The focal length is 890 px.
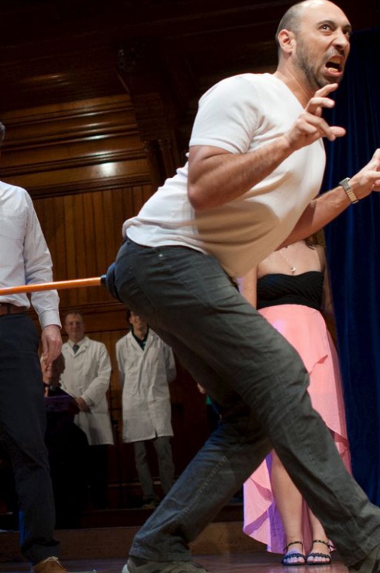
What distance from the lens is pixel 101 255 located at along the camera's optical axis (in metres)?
6.83

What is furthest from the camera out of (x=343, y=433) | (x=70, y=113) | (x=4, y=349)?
(x=70, y=113)

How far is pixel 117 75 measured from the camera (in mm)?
5758

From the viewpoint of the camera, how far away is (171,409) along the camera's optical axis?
602 centimetres

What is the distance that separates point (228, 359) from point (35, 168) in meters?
5.47

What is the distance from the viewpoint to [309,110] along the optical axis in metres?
1.56

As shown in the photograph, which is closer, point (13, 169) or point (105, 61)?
point (105, 61)

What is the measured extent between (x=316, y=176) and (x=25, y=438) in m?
1.26

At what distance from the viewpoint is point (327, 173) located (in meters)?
3.71

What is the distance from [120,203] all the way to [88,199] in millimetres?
271

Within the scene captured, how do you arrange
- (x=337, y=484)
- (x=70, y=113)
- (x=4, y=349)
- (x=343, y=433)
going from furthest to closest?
(x=70, y=113)
(x=343, y=433)
(x=4, y=349)
(x=337, y=484)

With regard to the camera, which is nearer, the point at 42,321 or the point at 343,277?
the point at 42,321

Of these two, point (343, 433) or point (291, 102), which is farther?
point (343, 433)

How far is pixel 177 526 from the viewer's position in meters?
1.80

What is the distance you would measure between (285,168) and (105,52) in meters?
3.42

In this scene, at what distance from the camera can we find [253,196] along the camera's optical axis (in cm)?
175

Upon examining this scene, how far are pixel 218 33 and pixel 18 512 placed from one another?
9.34ft

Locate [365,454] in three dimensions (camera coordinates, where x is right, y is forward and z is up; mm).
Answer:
(673, 3380, -643)

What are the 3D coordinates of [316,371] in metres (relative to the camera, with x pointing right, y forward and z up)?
(0.47, 3.33, -0.32)

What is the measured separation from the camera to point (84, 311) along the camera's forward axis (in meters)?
6.80

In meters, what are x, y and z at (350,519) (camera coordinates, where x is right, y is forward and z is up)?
(0.28, 1.56, -0.41)

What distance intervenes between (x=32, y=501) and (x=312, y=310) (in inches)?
50.7

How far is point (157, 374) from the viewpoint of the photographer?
569 centimetres
